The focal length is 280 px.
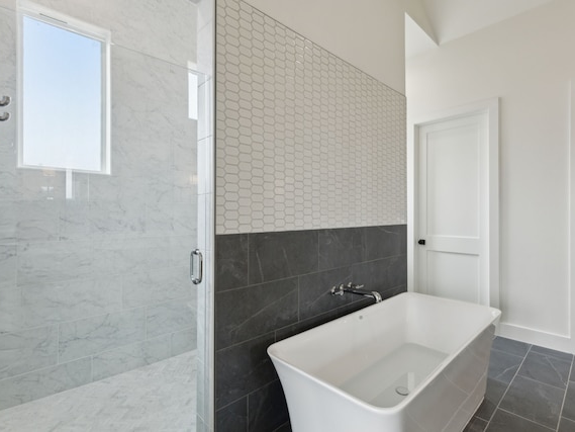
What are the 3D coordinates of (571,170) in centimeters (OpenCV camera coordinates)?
(235, -38, 228)

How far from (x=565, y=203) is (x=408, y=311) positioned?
1677mm

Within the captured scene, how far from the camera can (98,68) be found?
2.06 m

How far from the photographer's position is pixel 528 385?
76.2 inches

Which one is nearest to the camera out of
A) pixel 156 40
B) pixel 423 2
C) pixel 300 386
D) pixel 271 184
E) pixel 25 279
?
pixel 300 386

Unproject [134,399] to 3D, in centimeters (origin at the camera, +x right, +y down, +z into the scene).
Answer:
(-97, 117, 185)

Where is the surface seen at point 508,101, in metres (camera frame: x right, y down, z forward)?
(2.10, -1.08, 2.63)

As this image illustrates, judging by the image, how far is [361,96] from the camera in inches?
80.3

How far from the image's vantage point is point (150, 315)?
7.58ft

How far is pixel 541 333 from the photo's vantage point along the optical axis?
2.47m

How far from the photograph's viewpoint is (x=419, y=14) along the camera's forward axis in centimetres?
280

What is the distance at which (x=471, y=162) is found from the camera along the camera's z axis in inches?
114

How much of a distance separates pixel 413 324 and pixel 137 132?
2568 mm

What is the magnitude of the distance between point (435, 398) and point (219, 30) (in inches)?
71.0

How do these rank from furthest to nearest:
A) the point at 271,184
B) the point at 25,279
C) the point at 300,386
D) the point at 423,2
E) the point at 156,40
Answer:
the point at 423,2, the point at 156,40, the point at 25,279, the point at 271,184, the point at 300,386

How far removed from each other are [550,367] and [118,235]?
349cm

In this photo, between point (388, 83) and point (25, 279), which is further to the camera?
point (388, 83)

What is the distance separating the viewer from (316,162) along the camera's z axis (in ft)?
5.60

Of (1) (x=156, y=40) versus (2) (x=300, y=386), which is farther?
(1) (x=156, y=40)

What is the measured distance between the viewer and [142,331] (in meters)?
2.26

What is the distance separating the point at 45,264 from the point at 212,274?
143 cm

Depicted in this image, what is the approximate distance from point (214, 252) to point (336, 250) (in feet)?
2.76

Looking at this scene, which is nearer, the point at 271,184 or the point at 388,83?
the point at 271,184
